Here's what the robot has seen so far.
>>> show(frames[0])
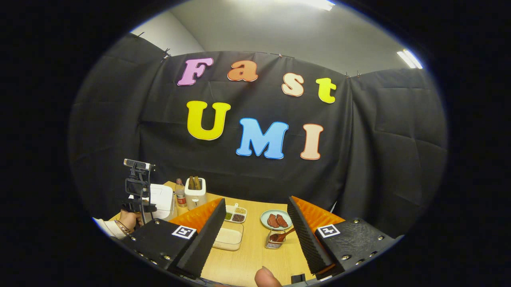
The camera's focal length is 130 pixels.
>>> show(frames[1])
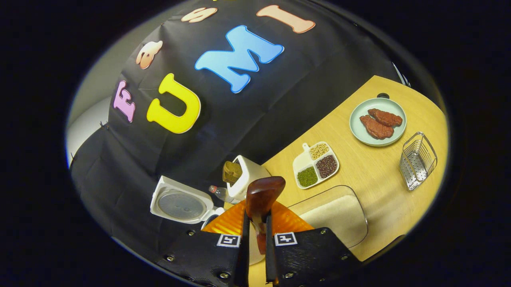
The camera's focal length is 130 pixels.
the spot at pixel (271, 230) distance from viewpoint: 75mm
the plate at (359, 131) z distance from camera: 312mm
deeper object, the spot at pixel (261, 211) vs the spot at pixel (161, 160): The spot at pixel (161, 160)
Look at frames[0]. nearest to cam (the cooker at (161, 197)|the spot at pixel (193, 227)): The spot at pixel (193, 227)
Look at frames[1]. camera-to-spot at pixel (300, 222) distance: 85mm
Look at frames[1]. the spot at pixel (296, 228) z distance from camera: 76mm
